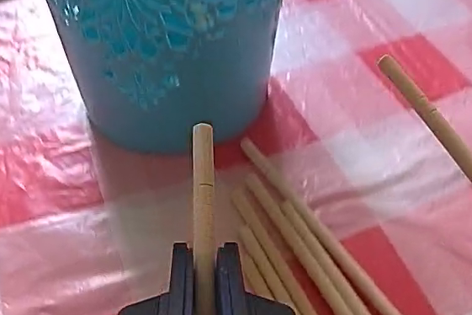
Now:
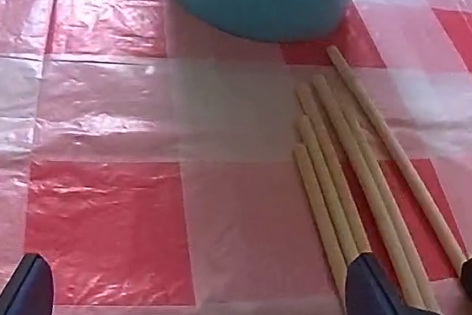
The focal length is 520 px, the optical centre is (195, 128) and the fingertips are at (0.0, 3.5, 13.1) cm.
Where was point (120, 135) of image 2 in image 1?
[78, 296]
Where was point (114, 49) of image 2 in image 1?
[54, 207]
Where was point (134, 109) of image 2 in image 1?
[84, 266]
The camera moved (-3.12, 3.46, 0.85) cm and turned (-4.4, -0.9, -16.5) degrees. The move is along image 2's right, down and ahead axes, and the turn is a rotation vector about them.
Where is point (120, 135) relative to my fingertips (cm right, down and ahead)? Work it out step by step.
In image 1: (78, 296)
Lens distortion: too large to triangulate
Estimated depth ~ 19.8 cm
Right of the camera = (x - centre x) * depth / focal length = (120 - 195) * 19.8 / 520 = -2.9 cm
Down from the camera = (y - centre y) * depth / focal length = (135 - 128) * 19.8 / 520 = 0.3 cm
Offset = (right, down, depth) - fingertips = (-2.9, 0.3, 19.8) - (0.0, 3.5, 13.1) = (-2.9, -3.2, 6.7) cm
If I closed now, would that point be between the fingertips? no
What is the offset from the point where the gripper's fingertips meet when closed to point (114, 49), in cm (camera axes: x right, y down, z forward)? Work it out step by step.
In image 1: (54, 207)
Lens distortion: small
With the camera's turn undone = (54, 207) rotated by (4.4, 0.9, 16.5) degrees = (53, 125)
Disparity in y = 125 - 49 = 76 px
Pixels from centre = 125 - 128 = -3 px
Depth = (focal length * move down - pixels from centre * move ahead) / disparity = (520 * 3.46 - (-3) * 0.85) / 76 = (1799.2 - (-2.55)) / 76 = 1801.75 / 76 = 23.7 cm
Right of the camera = (x - centre x) * depth / focal length = (114 - 195) * 23.7 / 520 = -3.7 cm
Down from the camera = (y - centre y) * depth / focal length = (49 - 128) * 23.7 / 520 = -3.6 cm
Offset = (right, down, depth) - fingertips = (-3.7, -3.6, 23.7) - (0.0, 3.5, 13.1) = (-3.7, -7.1, 10.6) cm
If I closed now, would that point be between the fingertips? no
